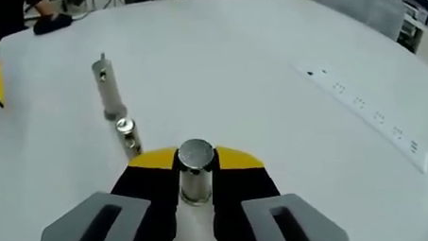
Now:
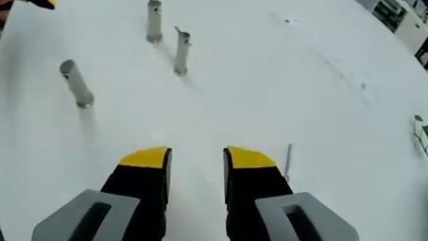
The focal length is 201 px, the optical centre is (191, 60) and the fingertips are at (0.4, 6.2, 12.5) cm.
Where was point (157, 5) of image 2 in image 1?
[104, 67]
